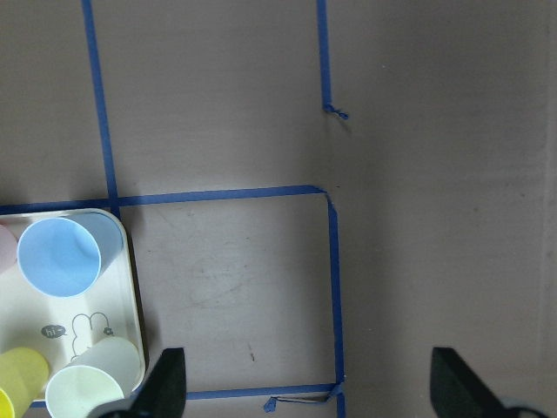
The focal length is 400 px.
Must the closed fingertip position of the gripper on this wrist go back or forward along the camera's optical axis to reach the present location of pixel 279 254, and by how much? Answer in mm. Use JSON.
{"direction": "forward", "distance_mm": 295}

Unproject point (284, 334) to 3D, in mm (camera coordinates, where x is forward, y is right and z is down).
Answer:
(471, 4, 145)

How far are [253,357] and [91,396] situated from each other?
181 mm

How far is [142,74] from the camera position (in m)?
0.423

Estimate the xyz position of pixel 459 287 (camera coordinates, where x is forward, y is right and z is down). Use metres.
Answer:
(0.464, 0.206, 0.089)

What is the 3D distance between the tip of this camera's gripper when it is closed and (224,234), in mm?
302

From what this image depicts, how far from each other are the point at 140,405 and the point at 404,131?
1.288 ft

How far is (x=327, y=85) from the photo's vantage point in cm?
42.6

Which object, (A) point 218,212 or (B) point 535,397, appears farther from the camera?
(B) point 535,397

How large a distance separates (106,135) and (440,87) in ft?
1.181

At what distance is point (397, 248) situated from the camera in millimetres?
455

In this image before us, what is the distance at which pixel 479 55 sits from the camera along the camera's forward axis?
0.423 m

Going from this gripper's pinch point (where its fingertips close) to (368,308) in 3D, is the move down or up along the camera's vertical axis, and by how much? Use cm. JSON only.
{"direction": "down", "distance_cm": 5.6}

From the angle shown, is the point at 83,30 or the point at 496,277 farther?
the point at 496,277

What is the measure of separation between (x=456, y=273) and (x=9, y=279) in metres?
0.510

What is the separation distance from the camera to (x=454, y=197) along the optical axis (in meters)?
0.447

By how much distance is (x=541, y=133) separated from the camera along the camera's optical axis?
0.437 metres

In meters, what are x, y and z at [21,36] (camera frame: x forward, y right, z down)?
(0.415, -0.268, -0.181)

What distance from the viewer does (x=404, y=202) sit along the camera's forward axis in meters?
0.447

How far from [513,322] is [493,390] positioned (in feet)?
0.291

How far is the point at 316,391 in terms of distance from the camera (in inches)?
19.00

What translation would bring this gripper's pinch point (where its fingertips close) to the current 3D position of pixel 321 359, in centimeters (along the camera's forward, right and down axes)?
(31.6, 3.6, 11.8)

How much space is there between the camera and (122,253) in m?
0.451

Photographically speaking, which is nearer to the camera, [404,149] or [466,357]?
[404,149]

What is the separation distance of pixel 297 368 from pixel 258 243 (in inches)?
6.24
